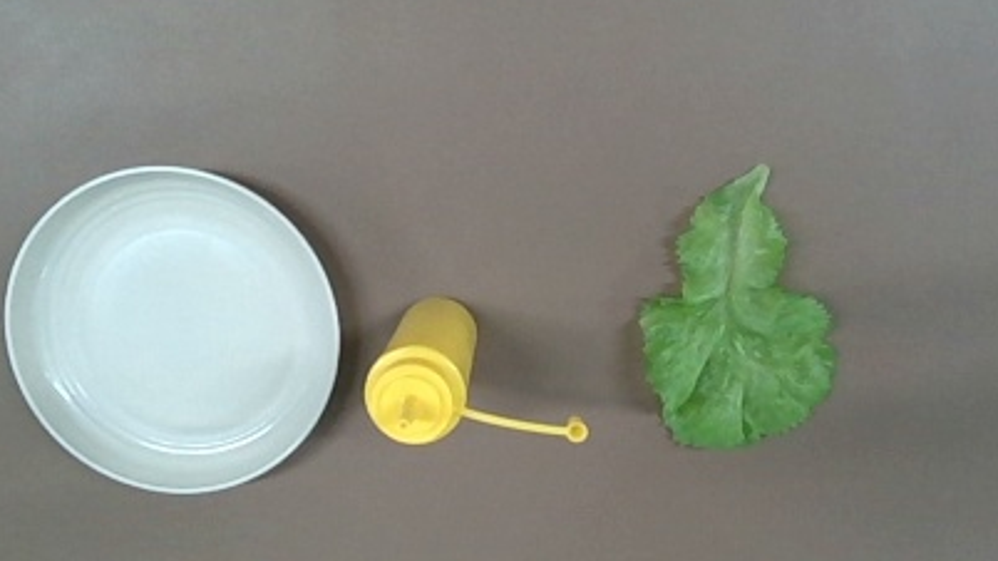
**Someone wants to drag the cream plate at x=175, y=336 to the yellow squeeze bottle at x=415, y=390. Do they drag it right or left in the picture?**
right

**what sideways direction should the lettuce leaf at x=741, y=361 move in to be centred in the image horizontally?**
left

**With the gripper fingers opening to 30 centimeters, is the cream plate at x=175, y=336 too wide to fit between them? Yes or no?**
no

